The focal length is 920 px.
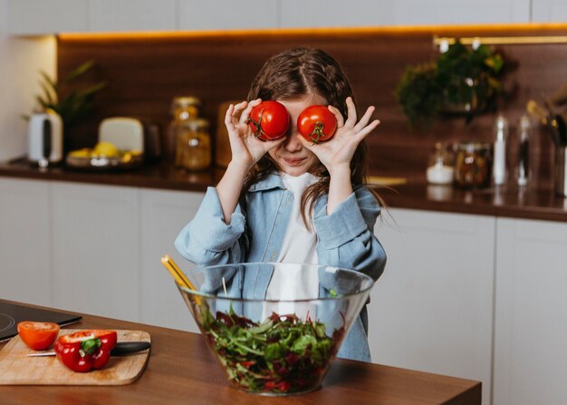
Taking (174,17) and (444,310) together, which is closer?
(444,310)

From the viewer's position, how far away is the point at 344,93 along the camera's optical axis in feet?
5.91

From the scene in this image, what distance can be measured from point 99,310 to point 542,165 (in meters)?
1.80

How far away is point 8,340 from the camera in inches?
62.4

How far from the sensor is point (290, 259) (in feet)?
5.78

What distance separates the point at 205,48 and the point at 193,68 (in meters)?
0.11

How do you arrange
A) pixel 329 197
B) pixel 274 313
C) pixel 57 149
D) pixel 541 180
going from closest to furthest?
pixel 274 313, pixel 329 197, pixel 541 180, pixel 57 149

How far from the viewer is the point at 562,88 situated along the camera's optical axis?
118 inches

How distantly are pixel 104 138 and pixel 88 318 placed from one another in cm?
250

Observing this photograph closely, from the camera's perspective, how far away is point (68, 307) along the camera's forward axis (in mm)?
3814

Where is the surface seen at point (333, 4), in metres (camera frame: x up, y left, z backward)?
(0.70, -0.18, -3.30)

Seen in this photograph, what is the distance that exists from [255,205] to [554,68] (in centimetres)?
180

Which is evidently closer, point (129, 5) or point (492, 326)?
point (492, 326)

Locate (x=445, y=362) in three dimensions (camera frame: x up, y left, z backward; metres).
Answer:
(-0.51, -0.51, -2.93)

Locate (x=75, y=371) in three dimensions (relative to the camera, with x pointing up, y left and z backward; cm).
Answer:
(-25, 31, -139)

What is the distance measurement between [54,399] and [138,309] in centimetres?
233

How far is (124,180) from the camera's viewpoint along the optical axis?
11.6ft

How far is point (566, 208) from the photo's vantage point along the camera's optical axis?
272 centimetres

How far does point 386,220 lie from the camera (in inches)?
118

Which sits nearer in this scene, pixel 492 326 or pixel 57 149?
pixel 492 326

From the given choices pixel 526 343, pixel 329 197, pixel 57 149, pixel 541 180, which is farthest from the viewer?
pixel 57 149

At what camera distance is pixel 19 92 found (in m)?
4.11

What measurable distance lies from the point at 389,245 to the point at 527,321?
19.5 inches
